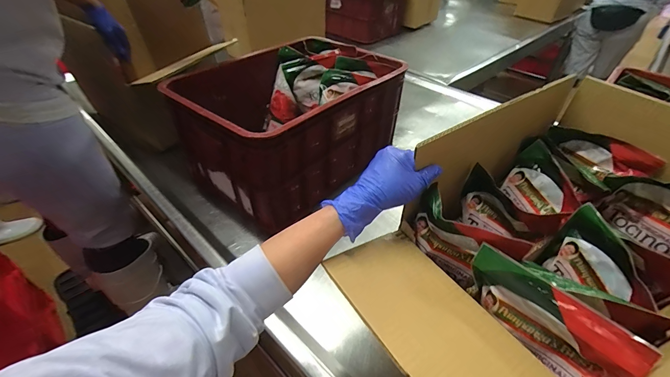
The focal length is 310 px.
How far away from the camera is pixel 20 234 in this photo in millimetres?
1709

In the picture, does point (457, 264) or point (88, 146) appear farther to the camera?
point (88, 146)

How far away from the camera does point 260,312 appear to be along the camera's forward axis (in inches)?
12.79

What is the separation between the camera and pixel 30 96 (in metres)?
0.568

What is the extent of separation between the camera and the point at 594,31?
2.154 meters

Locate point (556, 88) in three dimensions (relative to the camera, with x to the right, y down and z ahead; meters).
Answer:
(0.360, -0.163, 0.508)

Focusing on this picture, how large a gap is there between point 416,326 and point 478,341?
0.065m

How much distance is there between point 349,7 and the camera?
1.685 metres

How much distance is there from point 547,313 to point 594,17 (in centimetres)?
269.2

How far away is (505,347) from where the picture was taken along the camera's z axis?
31.9cm

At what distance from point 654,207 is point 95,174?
1062mm

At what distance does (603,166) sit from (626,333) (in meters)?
0.357

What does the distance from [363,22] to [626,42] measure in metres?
1.765

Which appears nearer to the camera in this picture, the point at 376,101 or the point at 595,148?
the point at 595,148

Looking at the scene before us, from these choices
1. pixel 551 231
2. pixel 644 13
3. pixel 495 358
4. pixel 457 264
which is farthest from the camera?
pixel 644 13

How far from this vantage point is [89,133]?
0.691 meters

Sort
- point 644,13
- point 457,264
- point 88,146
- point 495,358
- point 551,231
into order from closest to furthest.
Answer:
point 495,358 → point 457,264 → point 551,231 → point 88,146 → point 644,13

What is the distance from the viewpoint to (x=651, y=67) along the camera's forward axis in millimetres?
1594

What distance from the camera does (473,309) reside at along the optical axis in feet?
1.143

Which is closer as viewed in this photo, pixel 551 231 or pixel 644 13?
pixel 551 231

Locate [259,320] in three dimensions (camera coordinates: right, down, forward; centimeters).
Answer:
(-7.8, 13.7, 32.6)

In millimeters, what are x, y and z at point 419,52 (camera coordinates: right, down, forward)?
(469, -757, 1748)

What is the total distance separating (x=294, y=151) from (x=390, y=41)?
1412mm
